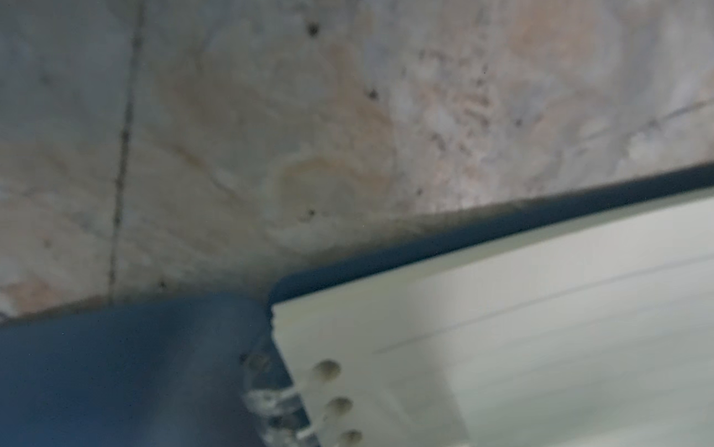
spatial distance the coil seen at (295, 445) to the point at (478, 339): 0.041 m.
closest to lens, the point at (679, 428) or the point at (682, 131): The point at (682, 131).
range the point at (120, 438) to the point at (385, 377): 0.054 m.
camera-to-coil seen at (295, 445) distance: 0.071 m.
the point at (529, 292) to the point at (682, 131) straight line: 0.031 m.
